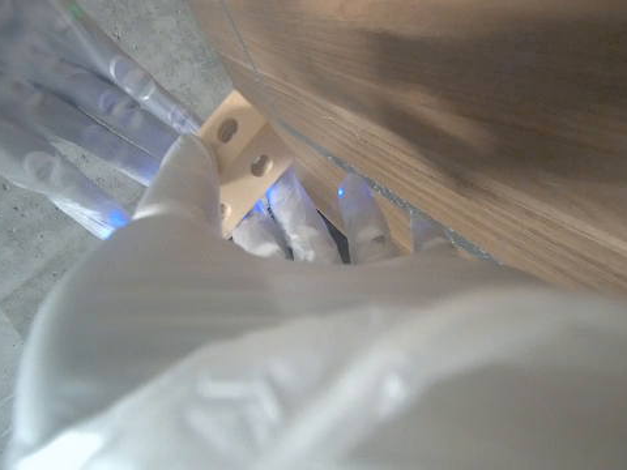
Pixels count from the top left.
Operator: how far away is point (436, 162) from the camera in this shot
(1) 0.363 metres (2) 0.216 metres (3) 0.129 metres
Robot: (2)
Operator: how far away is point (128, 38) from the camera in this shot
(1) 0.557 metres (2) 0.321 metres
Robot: (1)
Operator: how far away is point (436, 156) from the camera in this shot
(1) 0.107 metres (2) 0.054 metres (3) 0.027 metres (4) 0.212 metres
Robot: (4)
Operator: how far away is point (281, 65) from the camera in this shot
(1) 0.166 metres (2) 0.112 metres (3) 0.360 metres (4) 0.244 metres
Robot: (3)
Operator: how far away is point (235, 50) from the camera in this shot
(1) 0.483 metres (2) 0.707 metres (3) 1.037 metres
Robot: (1)
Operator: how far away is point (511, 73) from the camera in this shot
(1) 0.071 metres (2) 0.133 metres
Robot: (2)
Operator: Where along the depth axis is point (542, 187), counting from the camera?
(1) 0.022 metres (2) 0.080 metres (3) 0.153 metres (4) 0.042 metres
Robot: (3)
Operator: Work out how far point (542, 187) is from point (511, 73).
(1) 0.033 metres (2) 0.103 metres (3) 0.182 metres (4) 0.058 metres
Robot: (4)
